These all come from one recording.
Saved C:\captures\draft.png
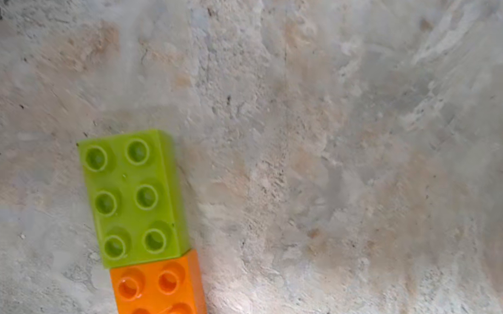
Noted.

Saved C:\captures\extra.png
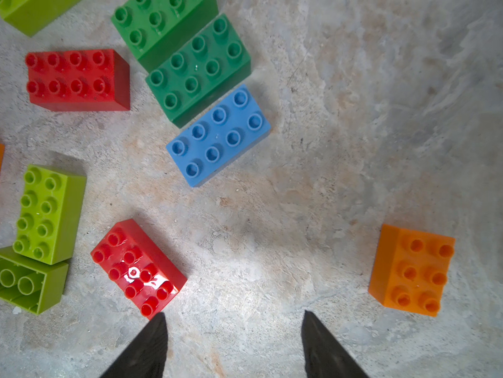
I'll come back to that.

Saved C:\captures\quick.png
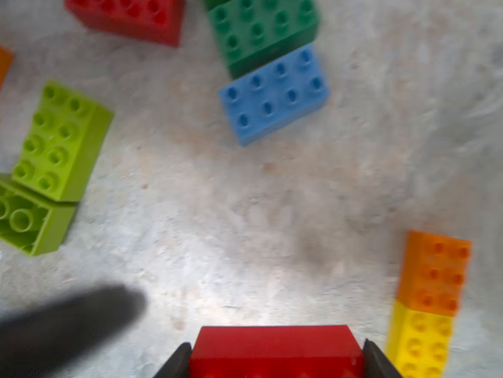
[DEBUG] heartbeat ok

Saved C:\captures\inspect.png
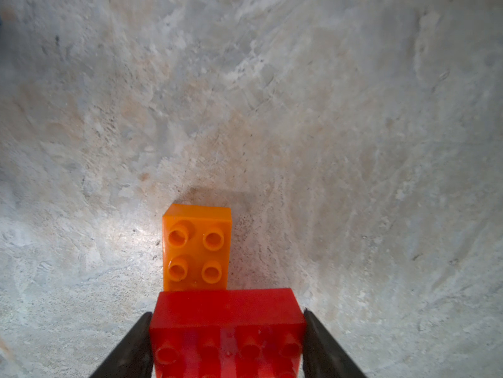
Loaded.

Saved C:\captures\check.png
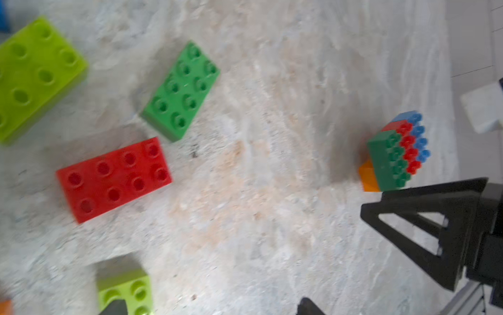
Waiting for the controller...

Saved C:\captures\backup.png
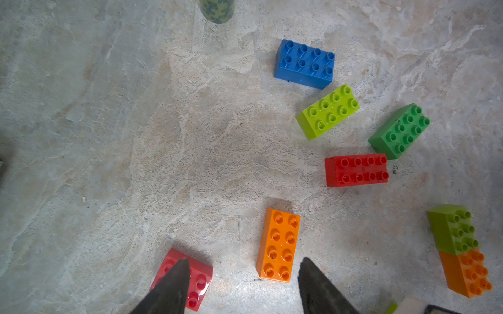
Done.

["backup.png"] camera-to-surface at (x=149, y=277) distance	6.7 in.
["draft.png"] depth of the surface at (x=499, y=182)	6.2 in.
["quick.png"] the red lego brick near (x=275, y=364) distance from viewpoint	2.9 in.
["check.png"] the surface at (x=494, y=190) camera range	8.4 in.
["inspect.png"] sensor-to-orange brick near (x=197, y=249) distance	3.4 in.
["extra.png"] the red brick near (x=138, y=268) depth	5.7 in.
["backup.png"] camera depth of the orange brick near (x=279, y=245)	6.7 in.
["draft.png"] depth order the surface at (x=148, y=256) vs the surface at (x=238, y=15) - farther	The surface at (x=238, y=15).
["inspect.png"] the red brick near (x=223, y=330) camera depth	2.8 in.
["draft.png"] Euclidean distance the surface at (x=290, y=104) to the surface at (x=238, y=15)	1.6 in.
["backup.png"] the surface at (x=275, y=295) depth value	7.3 in.
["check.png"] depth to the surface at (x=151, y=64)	6.6 in.
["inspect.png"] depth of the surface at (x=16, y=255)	4.1 in.
